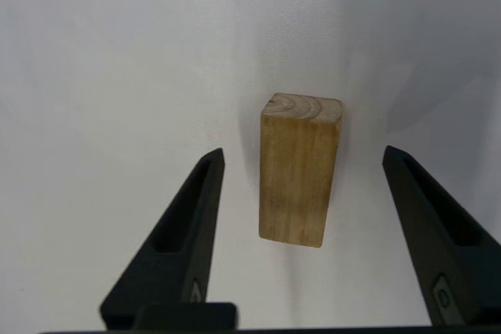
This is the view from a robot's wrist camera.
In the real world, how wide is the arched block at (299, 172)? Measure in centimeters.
2.7 centimeters
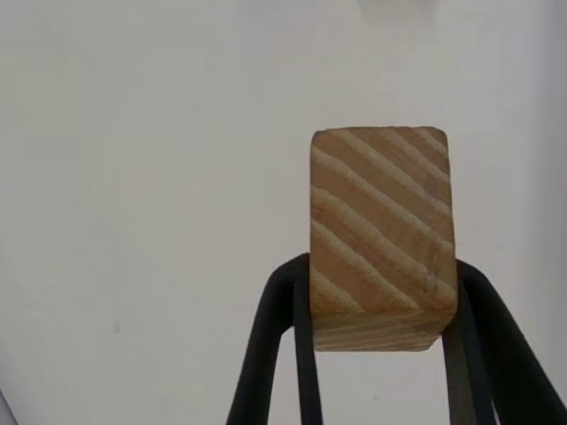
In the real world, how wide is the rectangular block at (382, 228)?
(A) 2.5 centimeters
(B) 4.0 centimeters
(A) 2.5 centimeters
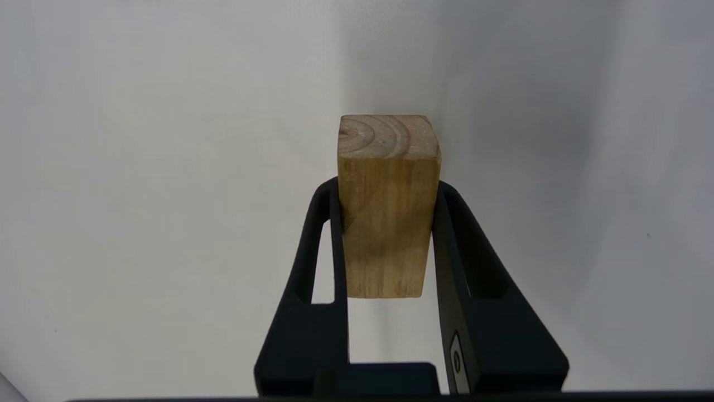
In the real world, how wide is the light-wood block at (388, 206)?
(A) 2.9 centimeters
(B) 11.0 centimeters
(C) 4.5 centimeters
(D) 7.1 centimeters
(A) 2.9 centimeters
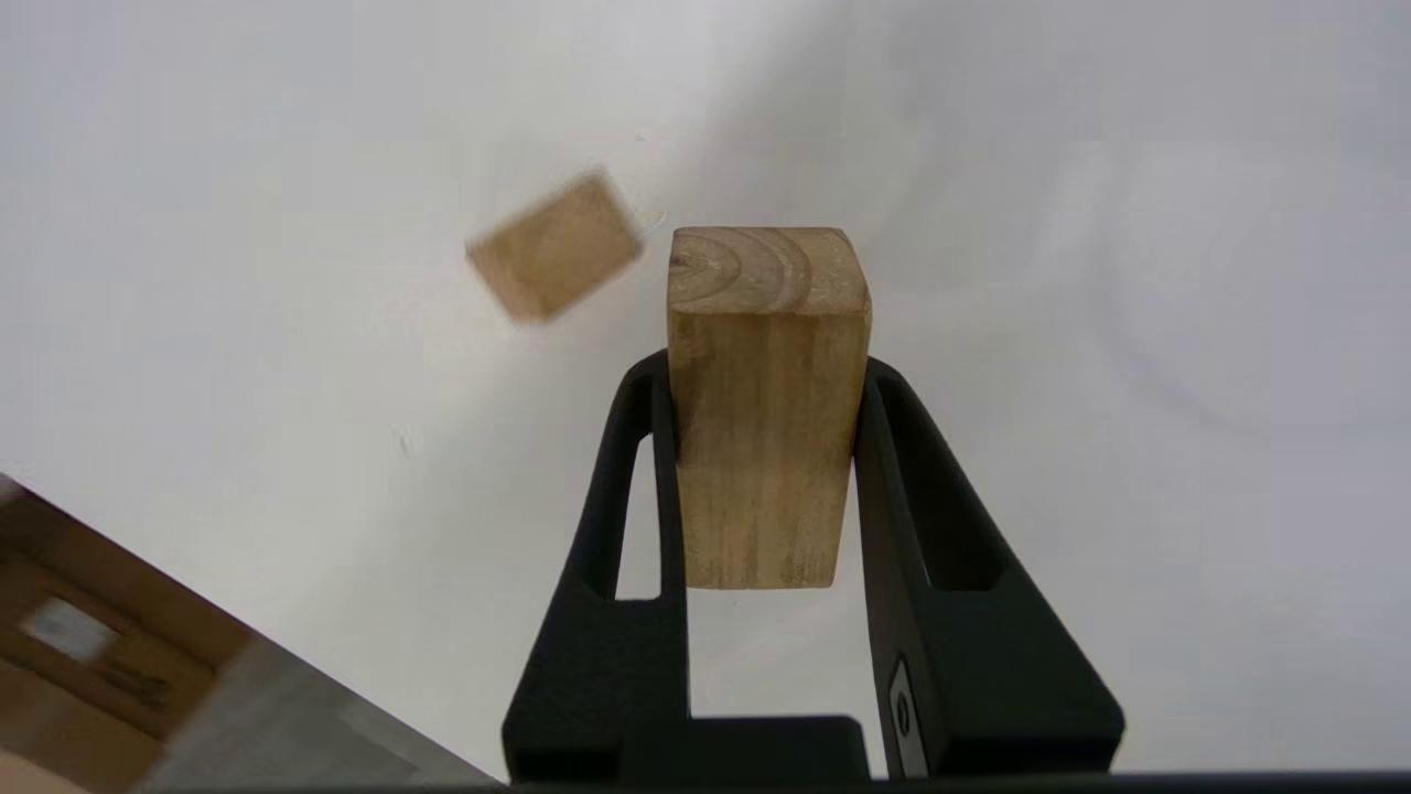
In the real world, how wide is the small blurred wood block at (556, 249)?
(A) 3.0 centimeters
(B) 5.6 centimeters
(A) 3.0 centimeters
